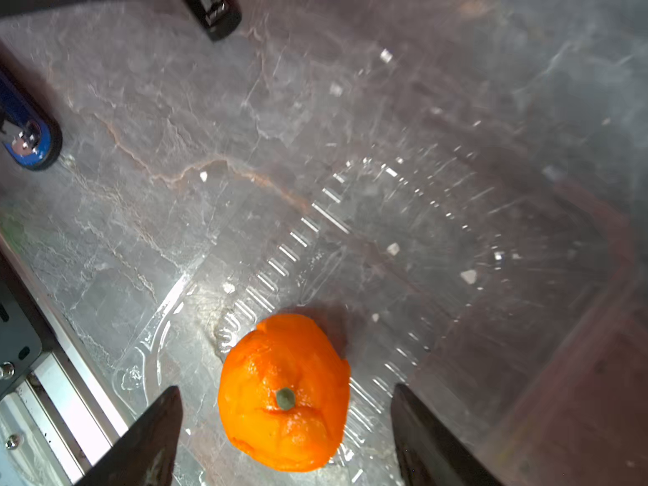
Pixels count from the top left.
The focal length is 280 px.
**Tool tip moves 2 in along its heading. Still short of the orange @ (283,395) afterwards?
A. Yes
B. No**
B.

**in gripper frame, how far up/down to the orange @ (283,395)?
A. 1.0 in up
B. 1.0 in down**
B.

